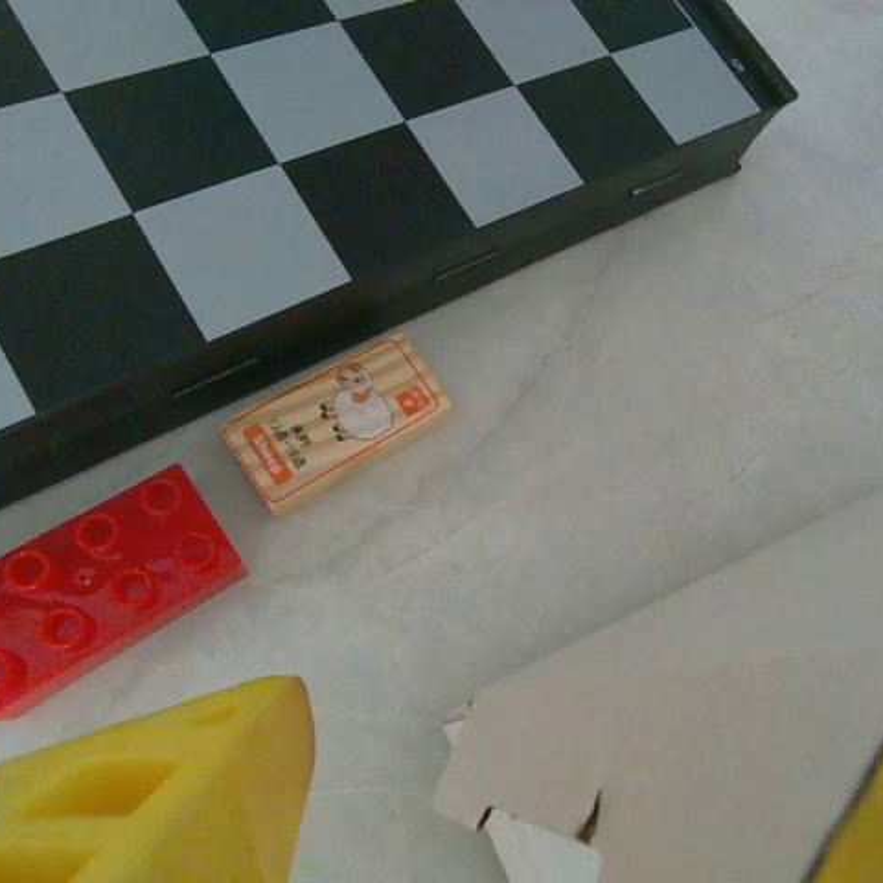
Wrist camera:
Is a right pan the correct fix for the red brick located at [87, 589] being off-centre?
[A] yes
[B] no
[B] no
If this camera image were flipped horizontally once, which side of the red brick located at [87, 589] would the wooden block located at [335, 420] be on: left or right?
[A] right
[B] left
[B] left
